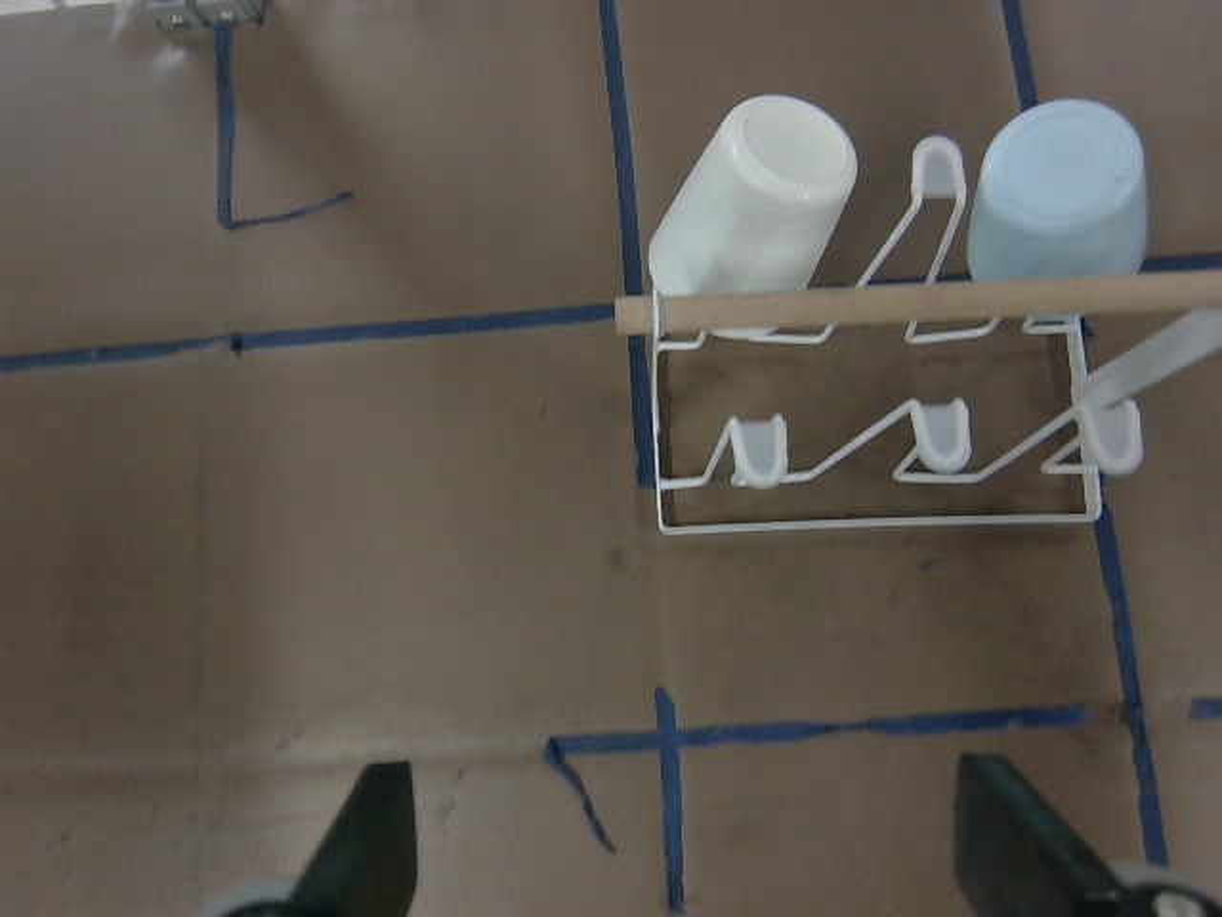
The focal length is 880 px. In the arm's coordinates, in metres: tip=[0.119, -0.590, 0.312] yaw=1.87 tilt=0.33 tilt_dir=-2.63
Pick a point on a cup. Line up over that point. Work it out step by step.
Cup: at (1058, 211)
Where the gripper would land: (687, 706)
Offset right in the image ≈ 0.151 m
Offset up in the image ≈ 0.190 m
Image right, in the arm's axes = (cos(yaw), sin(yaw)) = (cos(1.87), sin(1.87)) = (-0.295, 0.956)
Image up, in the arm's axes = (-sin(yaw), cos(yaw)) = (-0.956, -0.295)
Move = offset right · image right + offset up · image up = 0.151 · (-0.295, 0.956) + 0.190 · (-0.956, -0.295) = (-0.226, 0.088) m
Target = tip + move = (0.119, -0.590) + (-0.226, 0.088) = (-0.107, -0.502) m
Distance to move = √((-0.226)² + 0.088²) = 0.243 m
Already lined up (within 0.02 m)? 0.243 ≥ 0.02, so no
